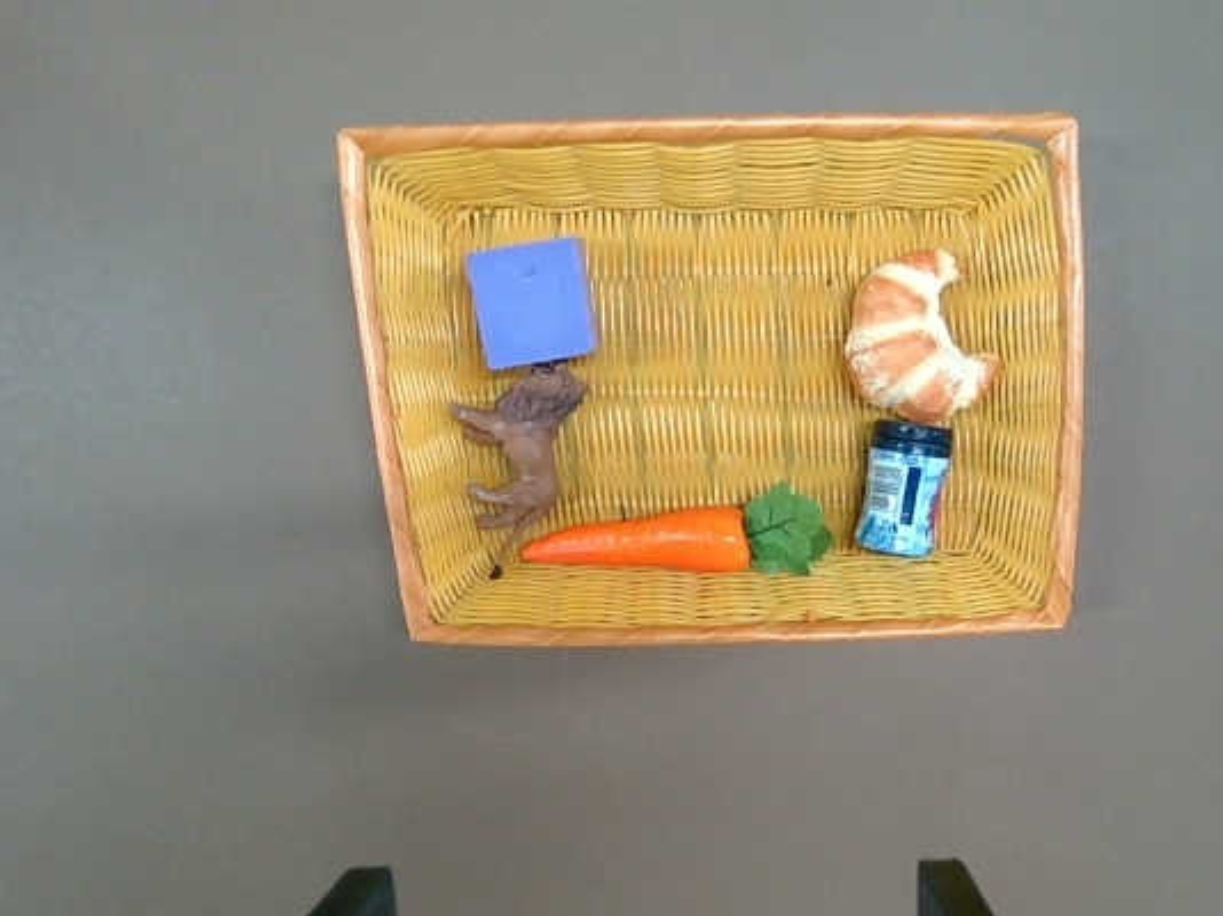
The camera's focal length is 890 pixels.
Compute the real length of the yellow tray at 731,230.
0.398 meters.
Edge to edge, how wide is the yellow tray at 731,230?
0.283 meters.
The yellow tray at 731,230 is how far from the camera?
0.530 meters.
